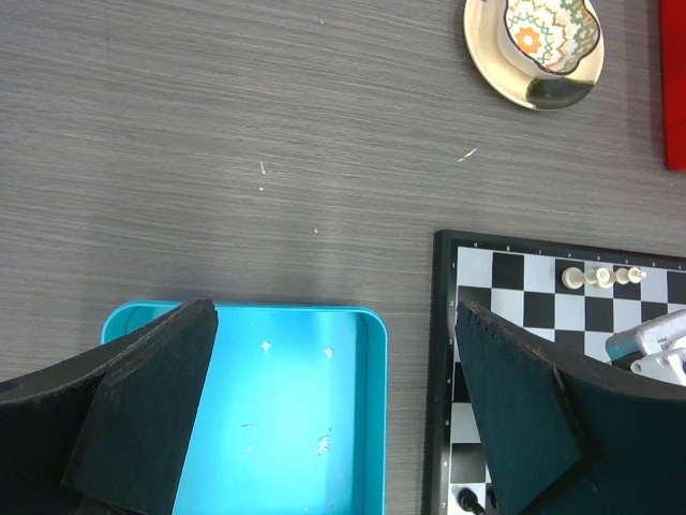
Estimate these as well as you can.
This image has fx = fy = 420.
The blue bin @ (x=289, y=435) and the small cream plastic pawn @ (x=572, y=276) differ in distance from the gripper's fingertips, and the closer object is the blue bin.
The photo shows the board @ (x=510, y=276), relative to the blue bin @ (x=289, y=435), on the right.
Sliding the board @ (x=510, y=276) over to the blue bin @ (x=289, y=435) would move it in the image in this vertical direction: down.
